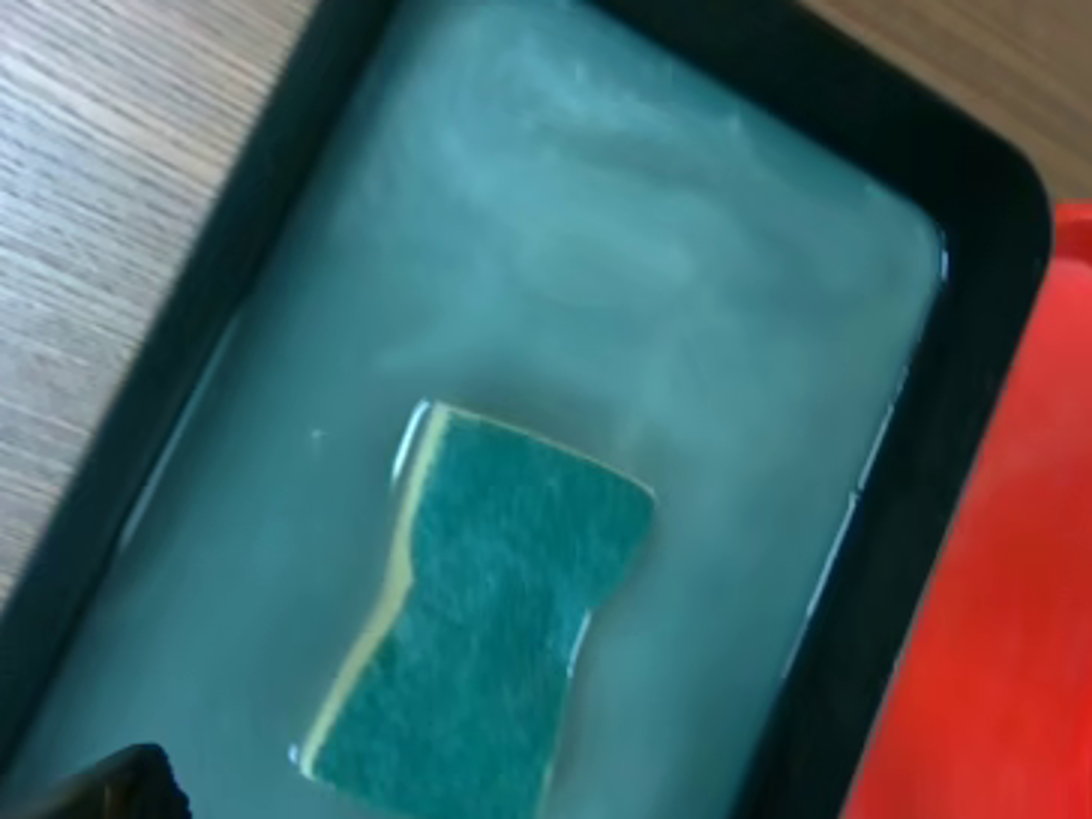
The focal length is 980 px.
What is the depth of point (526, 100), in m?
0.26
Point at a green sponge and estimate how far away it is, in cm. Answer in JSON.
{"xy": [523, 523], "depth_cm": 22.5}
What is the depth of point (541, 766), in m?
0.23
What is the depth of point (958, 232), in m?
0.29
